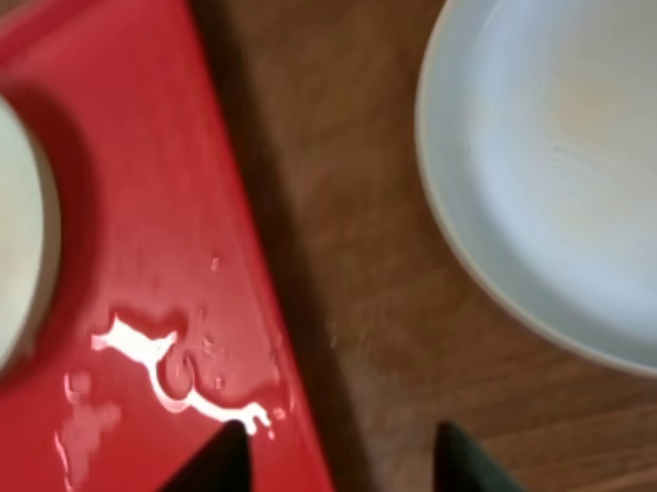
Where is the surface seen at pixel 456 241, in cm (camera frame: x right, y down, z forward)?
(4.9, -0.2, 20.3)

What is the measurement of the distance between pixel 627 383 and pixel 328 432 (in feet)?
0.390

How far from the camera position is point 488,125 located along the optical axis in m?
0.215

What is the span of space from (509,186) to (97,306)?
0.689 ft

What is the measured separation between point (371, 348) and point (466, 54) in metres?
0.126

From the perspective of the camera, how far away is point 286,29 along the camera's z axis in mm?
255

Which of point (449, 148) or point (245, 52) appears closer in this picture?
point (449, 148)

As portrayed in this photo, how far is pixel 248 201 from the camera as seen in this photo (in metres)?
0.254

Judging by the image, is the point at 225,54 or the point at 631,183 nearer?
the point at 631,183

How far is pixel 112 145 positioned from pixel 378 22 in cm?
15.1

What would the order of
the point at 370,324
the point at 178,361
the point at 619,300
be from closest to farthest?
the point at 619,300 → the point at 370,324 → the point at 178,361

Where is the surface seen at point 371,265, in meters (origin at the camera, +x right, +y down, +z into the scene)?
(0.019, 0.008, 0.229)

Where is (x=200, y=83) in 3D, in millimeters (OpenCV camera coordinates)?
(-60, -76, 253)

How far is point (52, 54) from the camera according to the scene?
0.307 meters

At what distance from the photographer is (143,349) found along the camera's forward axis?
267 millimetres

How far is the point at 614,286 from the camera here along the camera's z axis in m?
0.194

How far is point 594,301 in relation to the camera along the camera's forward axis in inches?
7.70

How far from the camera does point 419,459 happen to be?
0.215m

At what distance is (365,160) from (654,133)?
0.111 meters

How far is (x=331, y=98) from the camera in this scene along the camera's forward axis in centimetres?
24.3

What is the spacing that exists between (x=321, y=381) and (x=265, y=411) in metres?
0.030

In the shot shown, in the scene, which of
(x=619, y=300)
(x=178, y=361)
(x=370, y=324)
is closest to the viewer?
(x=619, y=300)

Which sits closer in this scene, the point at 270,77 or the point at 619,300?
the point at 619,300
